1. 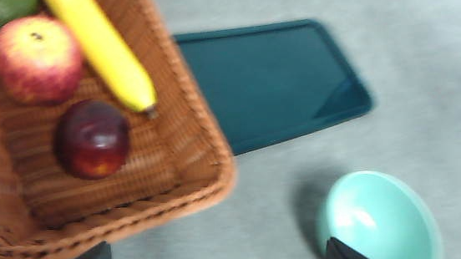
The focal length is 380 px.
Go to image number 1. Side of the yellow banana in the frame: left.
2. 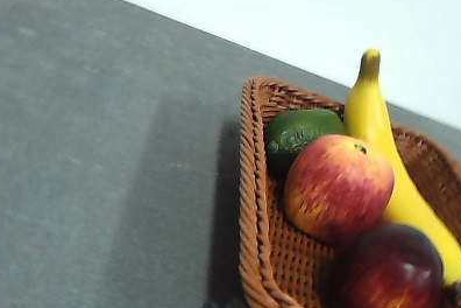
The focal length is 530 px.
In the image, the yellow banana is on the right.
